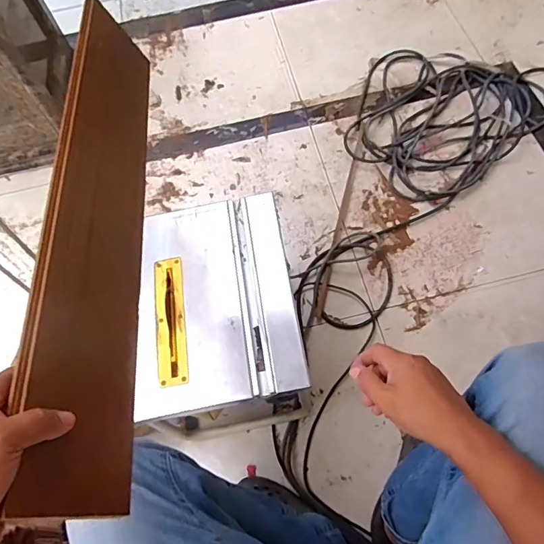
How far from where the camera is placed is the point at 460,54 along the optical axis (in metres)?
1.371

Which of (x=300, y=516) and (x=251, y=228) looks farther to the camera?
(x=251, y=228)

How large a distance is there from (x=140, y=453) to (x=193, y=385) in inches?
6.63

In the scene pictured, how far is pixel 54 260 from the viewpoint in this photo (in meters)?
0.437

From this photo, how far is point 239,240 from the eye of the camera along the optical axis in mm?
834

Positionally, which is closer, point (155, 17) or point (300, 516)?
point (300, 516)

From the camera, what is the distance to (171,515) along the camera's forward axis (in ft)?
1.640

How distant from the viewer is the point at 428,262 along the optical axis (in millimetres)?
1064

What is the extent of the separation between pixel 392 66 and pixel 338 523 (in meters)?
1.256

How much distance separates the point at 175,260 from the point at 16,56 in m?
0.720

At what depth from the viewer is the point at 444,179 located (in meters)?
1.164

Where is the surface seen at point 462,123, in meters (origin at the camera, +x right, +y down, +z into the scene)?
(0.531, -0.412, 1.224)

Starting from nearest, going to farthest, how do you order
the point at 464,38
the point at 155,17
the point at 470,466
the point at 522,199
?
the point at 470,466 → the point at 522,199 → the point at 464,38 → the point at 155,17

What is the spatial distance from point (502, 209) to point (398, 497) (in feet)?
2.468

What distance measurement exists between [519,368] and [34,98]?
4.116 ft

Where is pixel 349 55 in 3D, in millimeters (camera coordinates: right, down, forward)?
(248, -682, 1413)

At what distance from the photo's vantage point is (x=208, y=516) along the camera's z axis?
0.524 meters

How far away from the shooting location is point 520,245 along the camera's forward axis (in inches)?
40.70

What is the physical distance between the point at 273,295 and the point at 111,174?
334mm

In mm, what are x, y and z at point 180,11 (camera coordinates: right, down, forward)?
(-315, -900, 1586)

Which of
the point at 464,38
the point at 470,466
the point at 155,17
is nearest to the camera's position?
the point at 470,466

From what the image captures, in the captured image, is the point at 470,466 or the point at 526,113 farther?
the point at 526,113

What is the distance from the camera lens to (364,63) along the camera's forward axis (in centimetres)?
139.2
